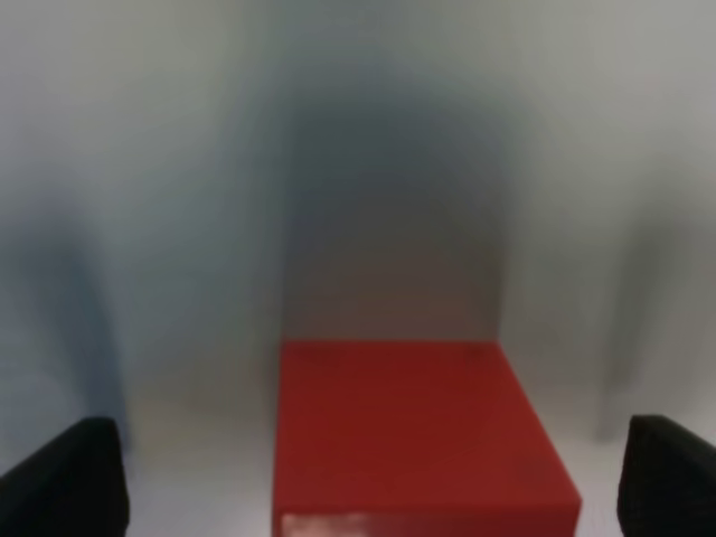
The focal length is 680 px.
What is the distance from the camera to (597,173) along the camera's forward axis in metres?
0.10

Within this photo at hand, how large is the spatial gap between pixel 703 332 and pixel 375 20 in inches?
2.81

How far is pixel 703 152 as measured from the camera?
99 mm

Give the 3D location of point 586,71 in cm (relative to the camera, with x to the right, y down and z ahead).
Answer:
(3.1, -2.6, 9.3)

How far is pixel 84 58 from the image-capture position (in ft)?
0.29

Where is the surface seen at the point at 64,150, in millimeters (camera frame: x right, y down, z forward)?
(-39, -15, 92)

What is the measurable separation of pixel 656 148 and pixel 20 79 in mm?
87

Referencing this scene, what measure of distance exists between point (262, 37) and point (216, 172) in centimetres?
1.9

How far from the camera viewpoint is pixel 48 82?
8.9cm

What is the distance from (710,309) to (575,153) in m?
0.04

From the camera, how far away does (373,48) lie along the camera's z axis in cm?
9.0

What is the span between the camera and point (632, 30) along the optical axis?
3.61 inches

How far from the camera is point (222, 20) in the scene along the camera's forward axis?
3.44 inches

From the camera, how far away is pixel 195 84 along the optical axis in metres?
0.09

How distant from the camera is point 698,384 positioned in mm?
114

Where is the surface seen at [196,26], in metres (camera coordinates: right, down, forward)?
(-0.020, -0.030, 0.088)
